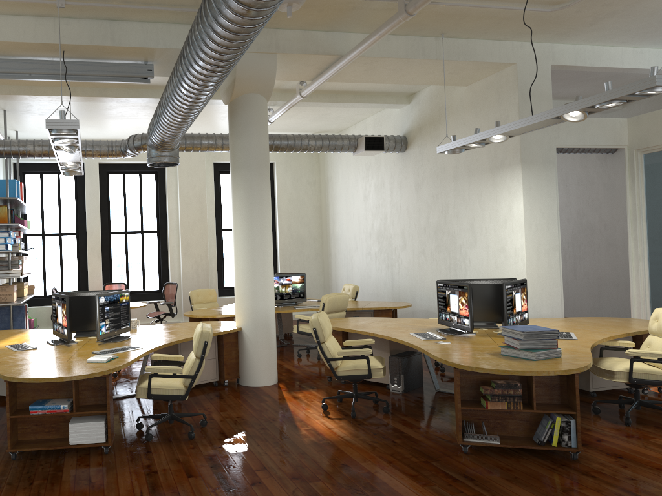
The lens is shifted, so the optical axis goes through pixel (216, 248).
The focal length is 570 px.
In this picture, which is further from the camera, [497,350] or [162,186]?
[162,186]

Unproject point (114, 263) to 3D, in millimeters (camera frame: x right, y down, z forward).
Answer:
(-3591, 533, 20113)

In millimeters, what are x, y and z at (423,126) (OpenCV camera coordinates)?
(3608, -2128, 10011)

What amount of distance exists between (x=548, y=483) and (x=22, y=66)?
6.66 meters

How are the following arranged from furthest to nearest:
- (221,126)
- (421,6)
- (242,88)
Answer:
(221,126), (242,88), (421,6)

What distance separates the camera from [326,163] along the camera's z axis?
14.1 metres

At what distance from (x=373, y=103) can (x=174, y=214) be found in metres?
5.46

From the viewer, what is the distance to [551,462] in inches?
172

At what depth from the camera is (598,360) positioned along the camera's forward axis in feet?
18.3

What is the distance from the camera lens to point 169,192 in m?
13.7

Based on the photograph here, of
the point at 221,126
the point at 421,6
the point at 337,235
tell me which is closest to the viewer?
the point at 421,6

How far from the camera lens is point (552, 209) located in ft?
25.8

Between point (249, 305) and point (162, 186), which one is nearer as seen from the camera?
point (249, 305)

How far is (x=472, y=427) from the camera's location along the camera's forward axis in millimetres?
4740

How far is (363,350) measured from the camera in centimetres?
566

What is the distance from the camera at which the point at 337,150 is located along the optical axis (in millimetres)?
10308

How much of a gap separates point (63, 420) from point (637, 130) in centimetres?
843

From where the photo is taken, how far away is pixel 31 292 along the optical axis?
40.0ft

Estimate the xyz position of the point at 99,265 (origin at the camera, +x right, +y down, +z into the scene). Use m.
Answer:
(-2.71, 0.41, 13.32)

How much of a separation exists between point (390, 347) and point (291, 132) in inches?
292

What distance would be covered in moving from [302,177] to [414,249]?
15.2 feet

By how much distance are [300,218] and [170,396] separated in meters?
9.79

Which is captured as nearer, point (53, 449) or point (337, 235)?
point (53, 449)
